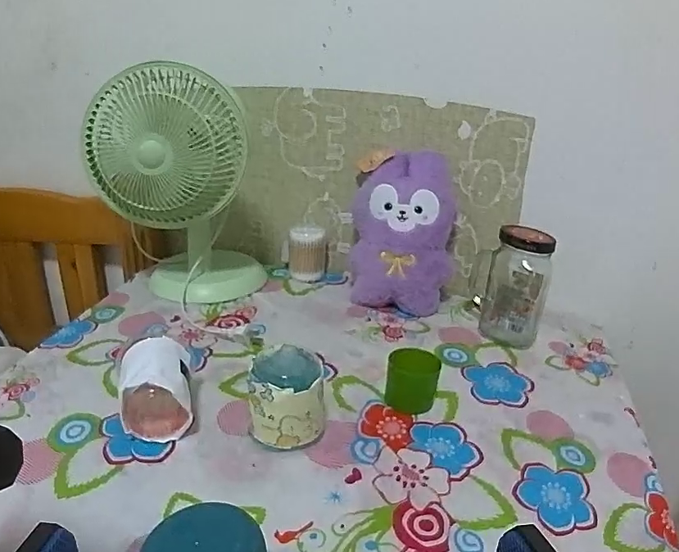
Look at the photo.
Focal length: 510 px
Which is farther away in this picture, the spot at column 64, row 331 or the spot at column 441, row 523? spot at column 64, row 331
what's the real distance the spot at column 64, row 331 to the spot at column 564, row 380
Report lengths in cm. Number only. 62.3
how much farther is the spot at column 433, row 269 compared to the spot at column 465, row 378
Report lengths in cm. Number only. 12.1
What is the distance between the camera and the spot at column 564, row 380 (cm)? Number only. 54.7
